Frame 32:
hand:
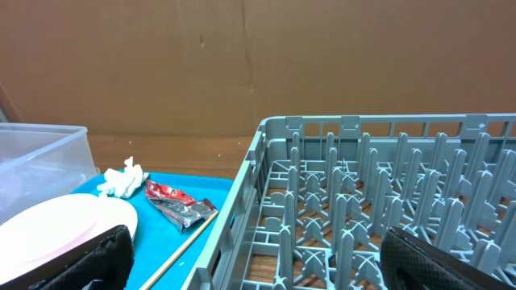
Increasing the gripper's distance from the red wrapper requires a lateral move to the right.
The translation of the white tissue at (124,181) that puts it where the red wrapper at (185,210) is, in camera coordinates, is 5 in right, 1 in down and 3 in back.
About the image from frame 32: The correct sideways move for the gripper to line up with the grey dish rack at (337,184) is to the right.
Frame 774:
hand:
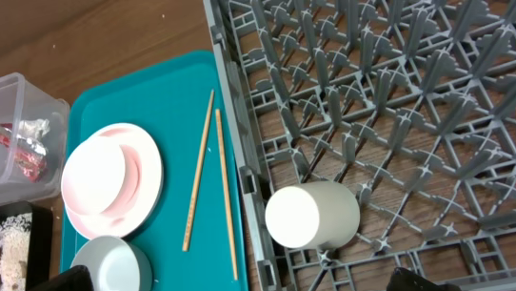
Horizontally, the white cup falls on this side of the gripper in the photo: right
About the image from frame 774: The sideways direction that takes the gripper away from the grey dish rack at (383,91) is left.
